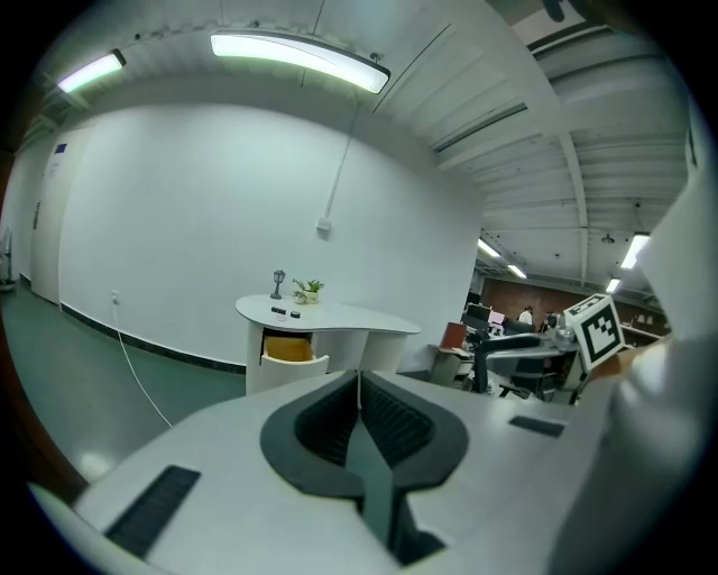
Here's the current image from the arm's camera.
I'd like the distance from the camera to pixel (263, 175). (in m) It's roughly 1.043 m from the lens.
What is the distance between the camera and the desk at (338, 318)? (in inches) The depth is 39.0 in.
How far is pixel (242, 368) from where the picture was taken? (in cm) 119.3 cm, roughly.
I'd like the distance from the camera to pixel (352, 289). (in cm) 144.9 cm from the camera.
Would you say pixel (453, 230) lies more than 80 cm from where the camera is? Yes.
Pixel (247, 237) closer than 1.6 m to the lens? Yes.
